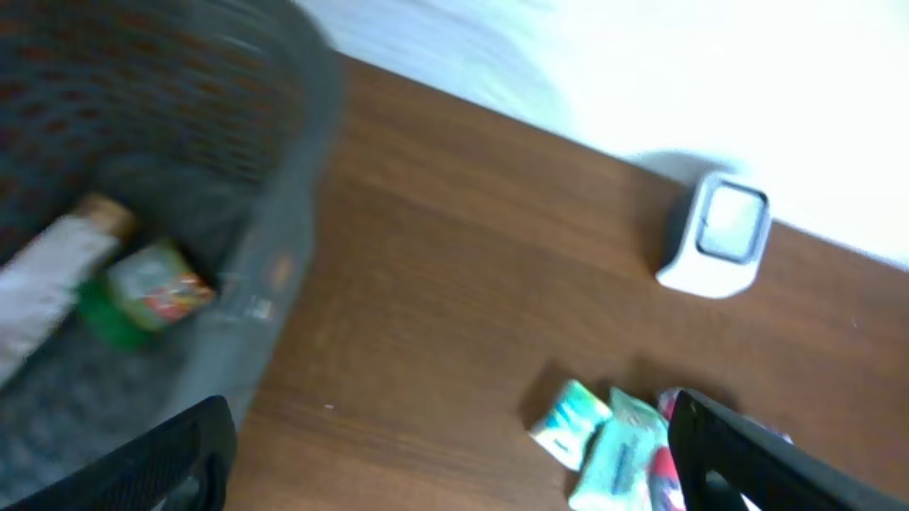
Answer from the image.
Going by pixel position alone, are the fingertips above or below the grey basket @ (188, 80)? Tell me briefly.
The fingertips appear below the grey basket @ (188, 80) in the photo.

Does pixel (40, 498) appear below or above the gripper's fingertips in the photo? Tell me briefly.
Pixel (40, 498) appears below the gripper's fingertips in the photo.

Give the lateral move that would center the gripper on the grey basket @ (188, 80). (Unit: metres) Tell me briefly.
Close to 0.185 m left.

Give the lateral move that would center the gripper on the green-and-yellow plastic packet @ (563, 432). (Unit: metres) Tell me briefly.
Close to 0.107 m right.

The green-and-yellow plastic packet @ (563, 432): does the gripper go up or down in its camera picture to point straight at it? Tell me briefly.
Needs to go down.

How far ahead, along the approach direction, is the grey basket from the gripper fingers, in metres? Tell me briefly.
About 0.266 m, forward only.

